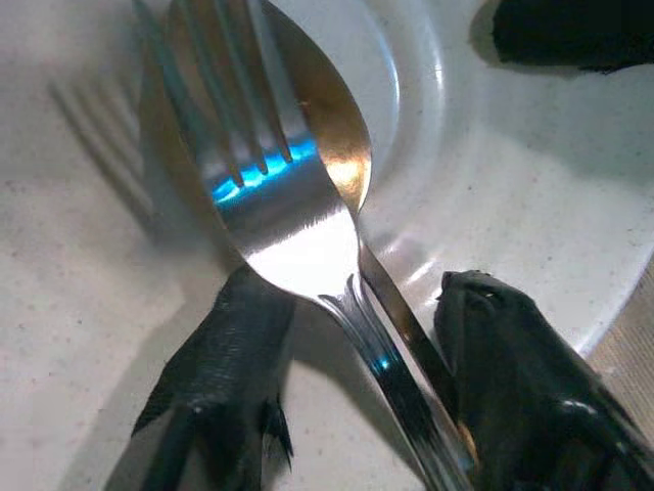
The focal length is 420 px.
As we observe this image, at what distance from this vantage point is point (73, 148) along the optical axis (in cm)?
9.3

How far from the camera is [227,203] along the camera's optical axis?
0.285 ft

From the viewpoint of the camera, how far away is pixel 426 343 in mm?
91

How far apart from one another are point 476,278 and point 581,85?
6.3cm

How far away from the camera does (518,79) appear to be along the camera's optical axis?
0.115m

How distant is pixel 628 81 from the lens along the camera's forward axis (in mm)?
109

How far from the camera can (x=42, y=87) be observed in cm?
9.0

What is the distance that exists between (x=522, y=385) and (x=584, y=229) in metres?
0.069

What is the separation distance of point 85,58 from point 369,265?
0.258 feet

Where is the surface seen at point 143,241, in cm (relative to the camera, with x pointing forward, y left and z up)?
(9.9, 4.4, 0.1)

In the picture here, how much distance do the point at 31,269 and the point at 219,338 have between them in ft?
0.181

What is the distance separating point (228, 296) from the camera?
0.079 meters

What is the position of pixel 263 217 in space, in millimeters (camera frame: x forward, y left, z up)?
(86, 14, 6)

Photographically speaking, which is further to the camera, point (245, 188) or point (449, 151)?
point (449, 151)

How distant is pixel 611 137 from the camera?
0.112m

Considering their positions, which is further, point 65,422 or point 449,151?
point 449,151
